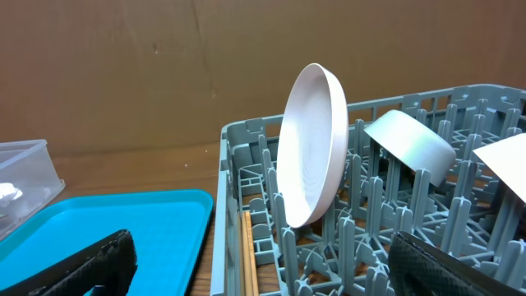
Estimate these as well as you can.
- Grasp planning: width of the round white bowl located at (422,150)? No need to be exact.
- 2 inches
